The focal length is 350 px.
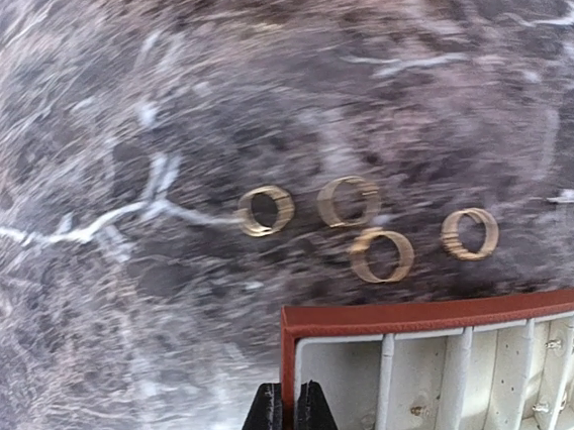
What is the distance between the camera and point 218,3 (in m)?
0.16

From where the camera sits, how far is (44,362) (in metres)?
0.15

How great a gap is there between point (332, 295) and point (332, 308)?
42 millimetres

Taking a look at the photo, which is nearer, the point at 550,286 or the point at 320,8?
the point at 550,286

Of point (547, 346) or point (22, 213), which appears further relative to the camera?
point (22, 213)

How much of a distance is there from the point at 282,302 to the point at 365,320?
59 mm

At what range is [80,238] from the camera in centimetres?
15.8

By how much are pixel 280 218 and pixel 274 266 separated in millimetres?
20

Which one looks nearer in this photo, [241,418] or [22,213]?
[241,418]

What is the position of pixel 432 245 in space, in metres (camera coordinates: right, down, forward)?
(0.061, 0.013, 0.137)

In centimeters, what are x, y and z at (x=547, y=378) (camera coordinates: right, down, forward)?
(9.6, 6.0, 9.3)

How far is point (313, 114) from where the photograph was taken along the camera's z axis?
14.9 centimetres

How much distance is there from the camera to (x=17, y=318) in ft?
0.53

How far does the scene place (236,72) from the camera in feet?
0.51

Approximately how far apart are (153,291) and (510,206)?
168 mm

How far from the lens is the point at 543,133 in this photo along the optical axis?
0.13 metres

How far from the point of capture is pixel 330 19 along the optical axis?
152 mm
